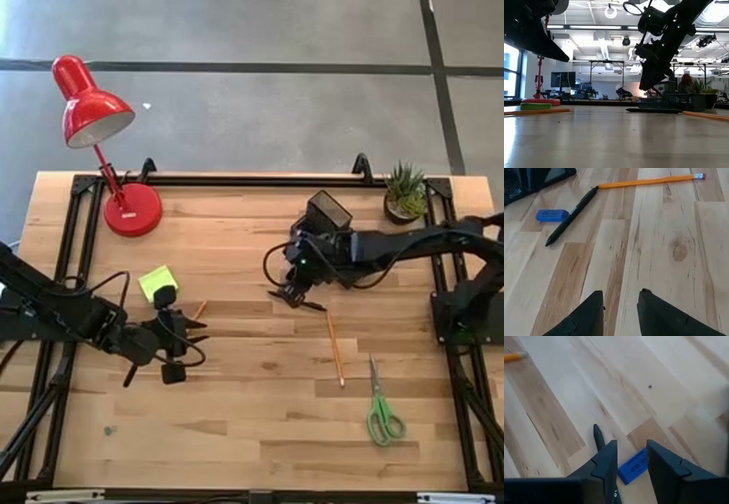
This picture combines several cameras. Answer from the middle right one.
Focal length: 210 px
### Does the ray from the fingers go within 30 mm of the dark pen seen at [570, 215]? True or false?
false

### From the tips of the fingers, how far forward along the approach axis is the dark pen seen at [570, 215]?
225 mm

